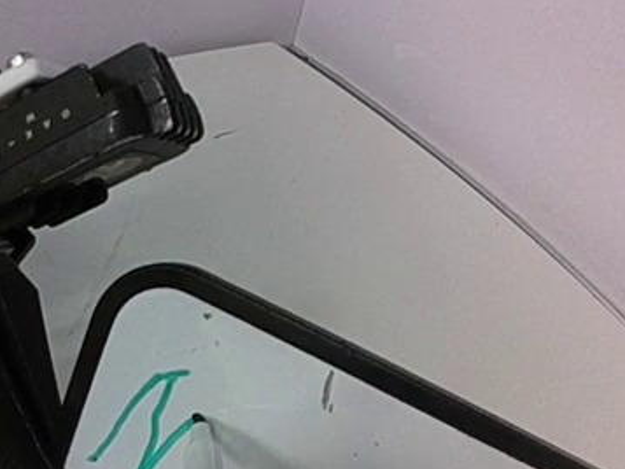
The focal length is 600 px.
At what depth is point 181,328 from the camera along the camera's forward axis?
0.388ft

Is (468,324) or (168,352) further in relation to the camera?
(468,324)

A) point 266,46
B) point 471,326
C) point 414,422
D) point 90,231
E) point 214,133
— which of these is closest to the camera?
point 414,422

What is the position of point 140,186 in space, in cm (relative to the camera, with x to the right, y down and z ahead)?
(-13.3, -3.9, 45.8)

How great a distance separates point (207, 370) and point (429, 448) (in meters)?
0.048

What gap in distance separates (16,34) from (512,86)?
0.480 metres

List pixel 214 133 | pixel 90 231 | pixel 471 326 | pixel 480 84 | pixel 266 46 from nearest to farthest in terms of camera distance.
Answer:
pixel 90 231
pixel 471 326
pixel 214 133
pixel 480 84
pixel 266 46

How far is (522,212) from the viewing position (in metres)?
0.608

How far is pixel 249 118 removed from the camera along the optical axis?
1.886ft

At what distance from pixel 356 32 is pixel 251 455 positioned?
25.68 inches

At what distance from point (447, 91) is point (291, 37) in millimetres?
243

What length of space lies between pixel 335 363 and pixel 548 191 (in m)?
0.524

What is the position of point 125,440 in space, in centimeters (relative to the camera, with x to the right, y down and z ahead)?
(-4.2, 4.6, 12.5)

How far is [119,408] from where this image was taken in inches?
4.87

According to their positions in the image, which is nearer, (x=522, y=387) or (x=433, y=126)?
(x=522, y=387)

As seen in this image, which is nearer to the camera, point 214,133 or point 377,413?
point 377,413

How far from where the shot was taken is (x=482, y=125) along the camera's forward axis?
0.616 meters

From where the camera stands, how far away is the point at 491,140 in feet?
2.010

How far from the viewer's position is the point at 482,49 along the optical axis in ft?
1.931

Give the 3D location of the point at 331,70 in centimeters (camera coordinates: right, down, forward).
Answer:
(2.8, -20.7, 74.9)

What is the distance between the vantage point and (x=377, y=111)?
2.295 feet

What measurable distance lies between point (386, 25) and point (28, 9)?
0.386 m

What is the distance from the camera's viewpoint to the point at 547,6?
0.519 metres
